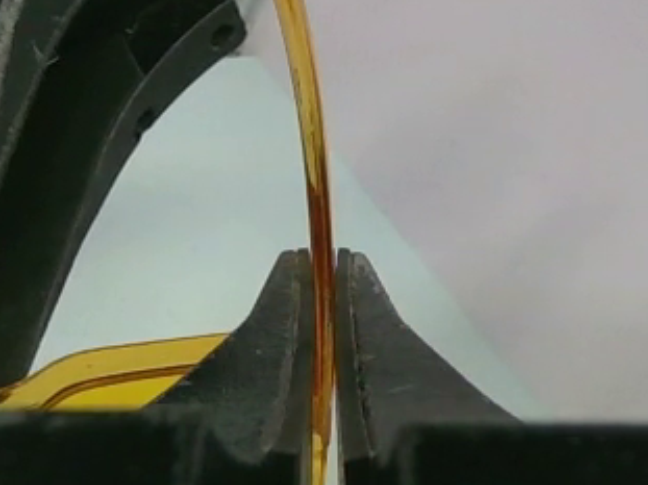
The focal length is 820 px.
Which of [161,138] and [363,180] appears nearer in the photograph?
[161,138]

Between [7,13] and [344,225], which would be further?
[344,225]

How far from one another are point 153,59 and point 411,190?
665 mm

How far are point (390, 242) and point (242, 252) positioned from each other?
6.98 inches

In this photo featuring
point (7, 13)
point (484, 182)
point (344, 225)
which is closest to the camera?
point (7, 13)

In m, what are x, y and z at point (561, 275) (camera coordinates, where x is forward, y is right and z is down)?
(0.754, 0.219, 0.030)

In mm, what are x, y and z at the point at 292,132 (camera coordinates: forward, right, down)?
(928, -36, -127)

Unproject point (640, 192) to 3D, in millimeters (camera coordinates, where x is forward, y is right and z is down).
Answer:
(681, 267, -43)

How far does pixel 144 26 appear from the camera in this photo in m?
0.210

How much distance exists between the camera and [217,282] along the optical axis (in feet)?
2.400

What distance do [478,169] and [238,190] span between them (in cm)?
24.0

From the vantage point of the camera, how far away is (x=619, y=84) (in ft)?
2.211

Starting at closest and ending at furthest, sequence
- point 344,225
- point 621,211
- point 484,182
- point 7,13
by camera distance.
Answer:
point 7,13, point 621,211, point 484,182, point 344,225

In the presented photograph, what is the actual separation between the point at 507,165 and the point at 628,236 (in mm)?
132

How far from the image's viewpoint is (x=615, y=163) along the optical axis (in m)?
0.691

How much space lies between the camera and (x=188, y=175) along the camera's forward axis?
0.809m

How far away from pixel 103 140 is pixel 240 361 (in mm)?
122

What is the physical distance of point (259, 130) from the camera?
90.5 cm

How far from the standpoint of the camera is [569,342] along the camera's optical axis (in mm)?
762

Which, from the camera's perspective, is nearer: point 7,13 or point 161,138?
point 7,13

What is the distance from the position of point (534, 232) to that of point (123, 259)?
0.375 m

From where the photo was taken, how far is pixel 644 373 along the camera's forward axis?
28.14 inches

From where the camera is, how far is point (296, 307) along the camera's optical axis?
11.4cm
